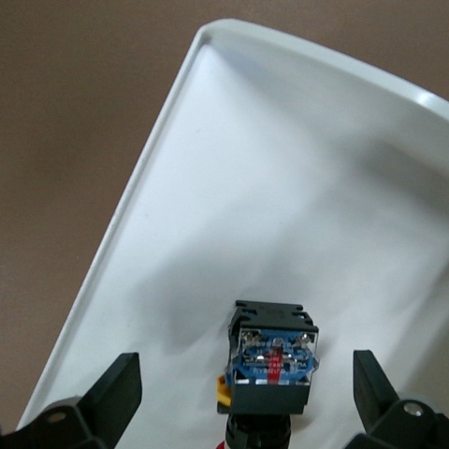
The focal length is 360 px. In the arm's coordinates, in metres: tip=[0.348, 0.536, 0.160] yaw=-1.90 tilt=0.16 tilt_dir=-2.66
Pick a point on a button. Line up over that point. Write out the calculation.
Button: pixel (274, 360)
Spot straight below the gripper: (246, 357)
Error right in the image: about 0.011 m
Error up in the image: about 0.005 m
Image right, in the arm's axes = (cos(yaw), sin(yaw)) = (cos(-1.90), sin(-1.90)) = (-0.323, -0.946)
Image up, in the arm's axes = (-sin(yaw), cos(yaw)) = (0.946, -0.323)
Move = error right * image right + error up * image up = 0.011 * (-0.323, -0.946) + 0.005 * (0.946, -0.323) = (0.001, -0.012) m
Goal = tip + move = (0.348, 0.536) + (0.001, -0.012) = (0.349, 0.524) m
Length of the move = sqrt(0.001^2 + (-0.012)^2) = 0.012 m
Lined up before the move (within 0.02 m)? 0.012 < 0.02, so yes
